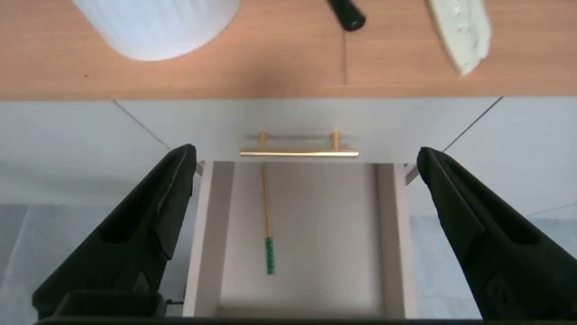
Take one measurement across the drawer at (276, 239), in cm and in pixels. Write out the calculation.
Physical size: about 35.5 cm
Endpoints: (193, 239), (411, 240)
Size in pixels = sqrt((411 - 193)^2 + (240 - 239)^2) = 218 px
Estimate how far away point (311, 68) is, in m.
0.237
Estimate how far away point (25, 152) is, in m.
0.416
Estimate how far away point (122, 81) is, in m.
0.253
